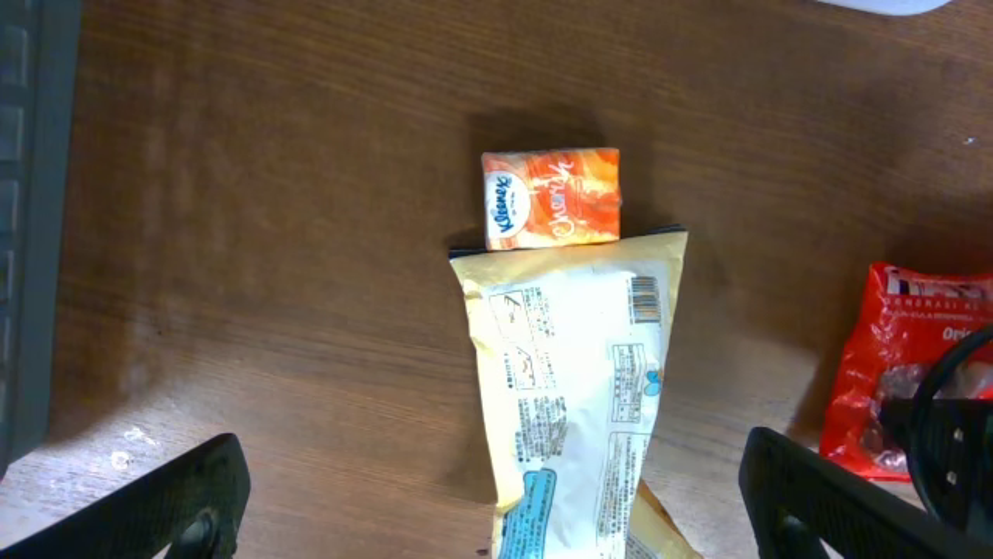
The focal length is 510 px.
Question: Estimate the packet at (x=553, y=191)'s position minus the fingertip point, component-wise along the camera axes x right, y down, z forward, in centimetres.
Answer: (3.0, -8.1, 17.4)

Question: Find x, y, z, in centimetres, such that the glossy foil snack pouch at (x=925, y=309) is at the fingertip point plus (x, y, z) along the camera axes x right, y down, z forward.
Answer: (24.4, -1.7, 18.8)

